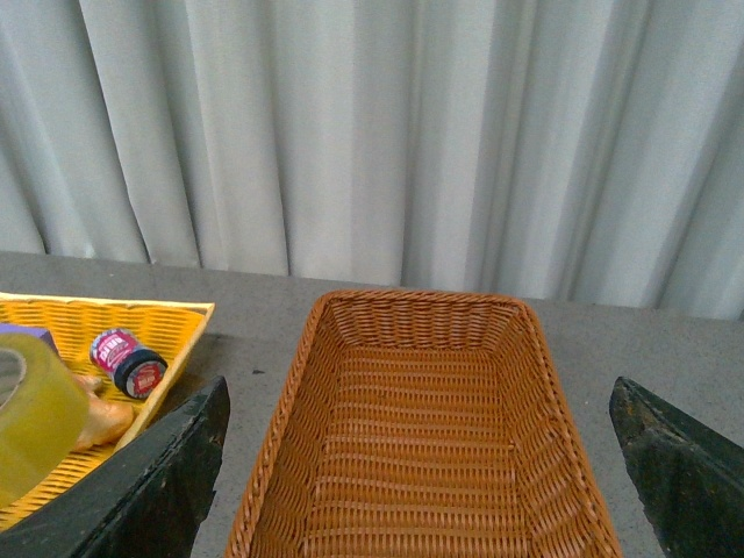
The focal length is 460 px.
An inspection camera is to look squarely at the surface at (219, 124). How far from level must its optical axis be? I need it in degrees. 6
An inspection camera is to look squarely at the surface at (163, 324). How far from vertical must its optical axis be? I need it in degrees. 65
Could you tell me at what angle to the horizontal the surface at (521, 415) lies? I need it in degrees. 64
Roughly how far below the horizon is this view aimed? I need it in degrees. 30
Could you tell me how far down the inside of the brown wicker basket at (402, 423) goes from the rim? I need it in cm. 5.7
